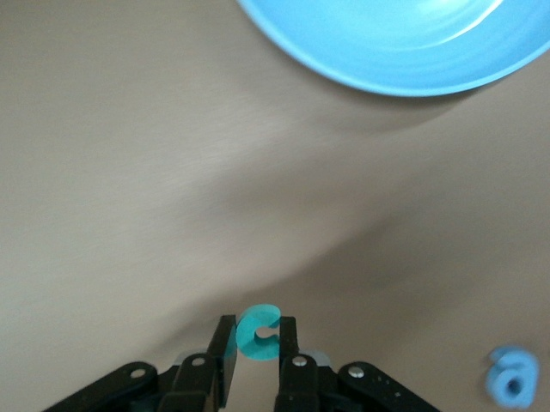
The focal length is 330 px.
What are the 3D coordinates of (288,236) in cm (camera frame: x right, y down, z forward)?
(0.6, 1.5, 18.8)

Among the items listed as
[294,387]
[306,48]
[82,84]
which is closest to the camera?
[294,387]

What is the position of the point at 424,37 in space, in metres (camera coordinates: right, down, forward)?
(0.078, -0.092, 0.175)

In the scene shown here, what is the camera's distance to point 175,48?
0.582 ft

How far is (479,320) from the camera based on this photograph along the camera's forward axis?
196 mm

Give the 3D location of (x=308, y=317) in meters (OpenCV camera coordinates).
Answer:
(0.018, 0.062, 0.193)

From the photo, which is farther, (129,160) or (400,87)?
(129,160)

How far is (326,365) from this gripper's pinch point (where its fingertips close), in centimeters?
4.8

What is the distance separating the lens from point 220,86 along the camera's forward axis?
180 mm

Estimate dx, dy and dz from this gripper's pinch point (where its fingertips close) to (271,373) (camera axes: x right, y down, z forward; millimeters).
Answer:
(6, 35, 31)

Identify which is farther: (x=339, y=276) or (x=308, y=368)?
(x=339, y=276)

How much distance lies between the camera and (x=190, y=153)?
18.3 cm

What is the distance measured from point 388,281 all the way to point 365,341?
0.124 ft

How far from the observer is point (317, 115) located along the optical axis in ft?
0.598

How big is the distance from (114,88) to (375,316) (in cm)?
19.4

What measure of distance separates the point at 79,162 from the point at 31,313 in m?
0.092

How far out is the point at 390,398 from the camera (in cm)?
9.6

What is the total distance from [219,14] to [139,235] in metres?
0.128

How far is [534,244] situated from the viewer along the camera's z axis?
0.192 m

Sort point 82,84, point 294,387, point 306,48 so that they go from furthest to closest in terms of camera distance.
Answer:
point 82,84 → point 306,48 → point 294,387

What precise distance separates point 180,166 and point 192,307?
80mm

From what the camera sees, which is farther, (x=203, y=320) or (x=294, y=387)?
(x=203, y=320)

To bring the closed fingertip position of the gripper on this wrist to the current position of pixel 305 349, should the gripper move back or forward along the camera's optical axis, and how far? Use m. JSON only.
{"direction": "forward", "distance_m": 0.021}

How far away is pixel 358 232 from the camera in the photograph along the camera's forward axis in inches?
7.44

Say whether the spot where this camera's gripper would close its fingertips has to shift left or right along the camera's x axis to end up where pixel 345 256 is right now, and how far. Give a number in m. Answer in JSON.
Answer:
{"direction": "right", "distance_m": 0.049}

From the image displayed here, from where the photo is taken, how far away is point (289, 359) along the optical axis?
119 millimetres
